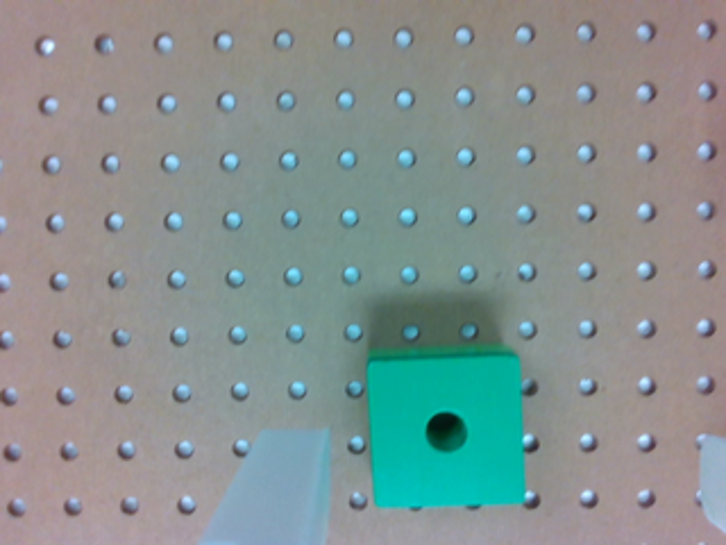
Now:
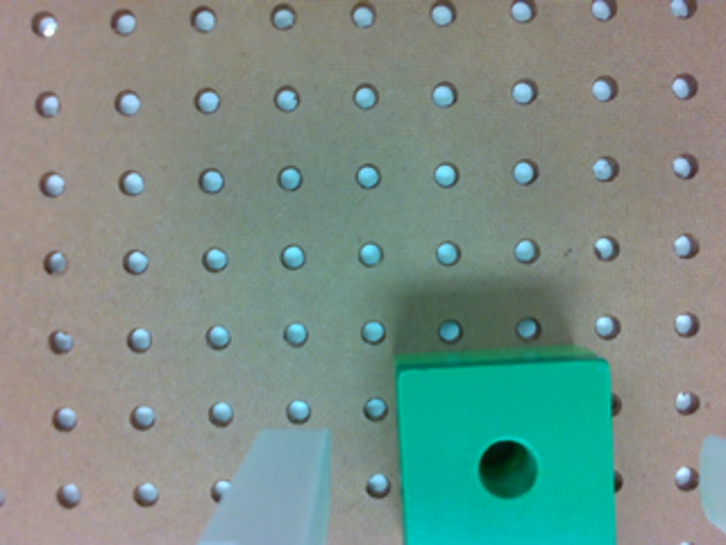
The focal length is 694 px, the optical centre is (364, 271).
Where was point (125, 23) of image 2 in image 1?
[168, 103]
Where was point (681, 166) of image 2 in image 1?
[584, 212]
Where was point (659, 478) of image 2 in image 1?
[566, 442]
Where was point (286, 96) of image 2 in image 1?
[288, 158]
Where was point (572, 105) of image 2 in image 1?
[502, 166]
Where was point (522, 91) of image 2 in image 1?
[464, 156]
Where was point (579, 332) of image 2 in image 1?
[506, 334]
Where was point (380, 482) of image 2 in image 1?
[358, 442]
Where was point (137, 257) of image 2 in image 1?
[177, 276]
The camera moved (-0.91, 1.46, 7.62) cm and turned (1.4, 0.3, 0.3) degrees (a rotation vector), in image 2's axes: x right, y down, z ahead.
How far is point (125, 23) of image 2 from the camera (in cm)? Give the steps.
Match in image 1: (168, 103)
Lens distortion: small
With the camera's turn undone = (168, 103) rotated by (-1.4, -0.3, -0.3) degrees = (164, 122)
Parallax in y = 122 - 23 = 99 px
Pixels from centre = 122 - 271 = -149 px
Depth = (focal length × move down - pixels from centre × move ahead) / parallax = (694 × 1.46 - (-149) × 7.62) / 99 = (1013.24 - (-1135.38)) / 99 = 2148.62 / 99 = 21.7 cm
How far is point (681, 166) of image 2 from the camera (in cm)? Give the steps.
Match in image 1: (584, 212)
Lens distortion: small
With the camera's turn undone = (584, 212) rotated by (-1.4, -0.3, -0.3) degrees = (579, 228)
Parallax in x = 579 - 681 = -102 px
Pixels from centre = 579 - 364 = 215 px
Depth = (focal length × move right - pixels from centre × move ahead) / parallax = (694 × (-0.91) - 215 × 7.62) / (-102) = (-631.54 - 1638.3) / (-102) = -2269.84 / (-102) = 22.3 cm
